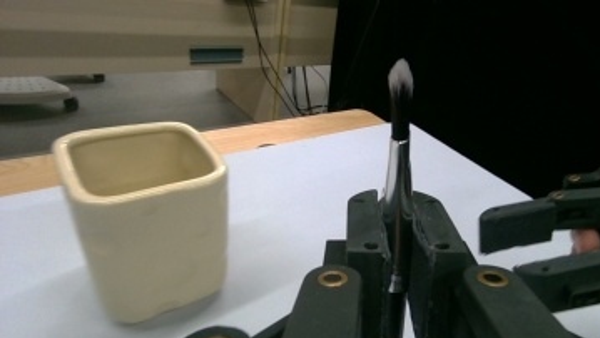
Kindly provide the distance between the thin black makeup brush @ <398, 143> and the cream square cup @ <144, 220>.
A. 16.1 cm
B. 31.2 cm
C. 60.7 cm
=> A
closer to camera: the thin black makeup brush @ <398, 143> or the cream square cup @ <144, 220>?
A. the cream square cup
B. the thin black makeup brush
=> B
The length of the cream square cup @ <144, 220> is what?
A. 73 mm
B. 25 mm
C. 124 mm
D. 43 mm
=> C
